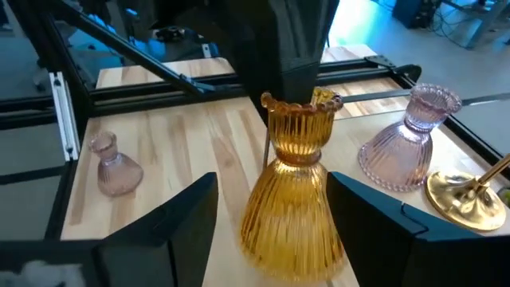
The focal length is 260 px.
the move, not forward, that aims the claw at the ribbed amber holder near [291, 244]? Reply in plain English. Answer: For a straight-on approach to the ribbed amber holder near [291, 244], shift the end effector 0.3 inches to the right and 1.4 inches down.
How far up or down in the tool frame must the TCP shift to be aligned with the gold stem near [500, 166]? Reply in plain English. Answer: In the end effector's frame, the vertical correction needed to align with the gold stem near [500, 166] is 1.5 inches down.
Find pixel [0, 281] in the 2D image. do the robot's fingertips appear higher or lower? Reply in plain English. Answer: In the 2D image, the robot's fingertips appear higher than pixel [0, 281].
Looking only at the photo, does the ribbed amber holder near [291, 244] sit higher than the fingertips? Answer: No.
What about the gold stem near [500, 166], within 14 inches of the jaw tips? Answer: Yes.
